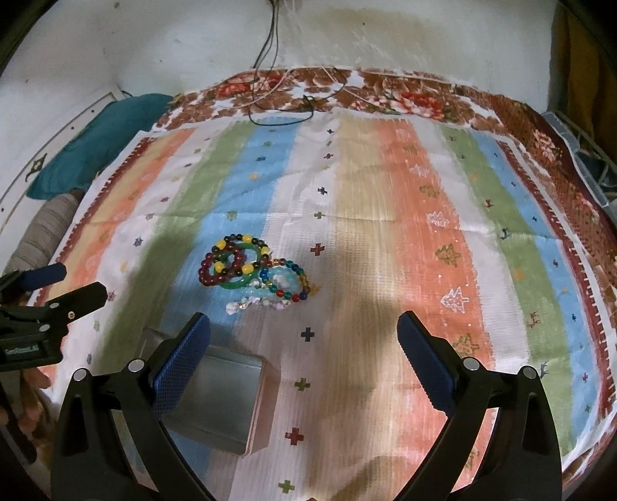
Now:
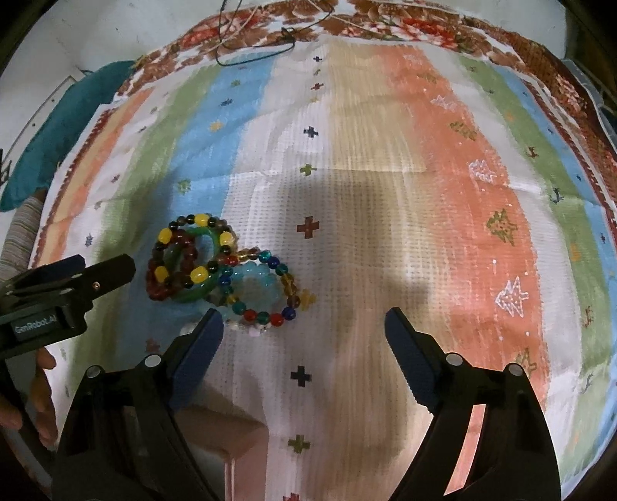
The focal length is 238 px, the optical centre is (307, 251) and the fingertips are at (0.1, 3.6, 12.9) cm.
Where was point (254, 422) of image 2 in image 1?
[272, 366]
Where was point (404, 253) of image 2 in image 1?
[376, 267]
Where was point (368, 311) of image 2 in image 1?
[352, 299]
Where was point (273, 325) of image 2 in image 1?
[293, 301]
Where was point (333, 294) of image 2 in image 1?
[330, 287]
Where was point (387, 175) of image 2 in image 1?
[369, 222]
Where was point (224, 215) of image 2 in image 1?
[263, 237]
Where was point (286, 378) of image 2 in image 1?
[297, 336]
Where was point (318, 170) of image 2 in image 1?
[326, 216]
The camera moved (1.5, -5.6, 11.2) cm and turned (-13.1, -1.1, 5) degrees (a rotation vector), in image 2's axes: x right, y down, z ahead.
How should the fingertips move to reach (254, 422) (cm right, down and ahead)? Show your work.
Same point in image 1: (272, 366)
Lens distortion: too large to triangulate
Estimated depth ~ 14.1 cm
Right of the camera ~ -4.0 cm
Down from the camera ~ 12.7 cm
From the fingertips = (right, down, depth) - fingertips = (-4.0, 12.7, 14.1) - (0.1, 3.6, 12.9) = (-4.1, 9.1, 1.2) cm
Would closing now pinch that exact spot? no
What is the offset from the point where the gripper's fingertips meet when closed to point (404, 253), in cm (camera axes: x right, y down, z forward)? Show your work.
Same point in image 1: (376, 267)
Lens distortion: small
Without the rotation = (376, 267) rotated by (13.1, 1.1, -5) degrees = (381, 206)
Parallax in y = 206 - 253 = -47 px
Pixels from centre = 206 - 251 = -45 px
Depth = (focal length * move down - pixels from centre * move ahead) / parallax = (238 * (-5.6) - (-45) * 11.2) / (-47) = (-1332.8 - (-504)) / (-47) = -828.8 / (-47) = 17.6 cm
Right of the camera ~ 7.6 cm
Down from the camera ~ 0.1 cm
From the fingertips = (right, down, depth) - fingertips = (7.6, 0.1, 17.6) - (0.1, 3.6, 12.9) = (7.5, -3.5, 4.7) cm
Would closing now pinch that exact spot? no
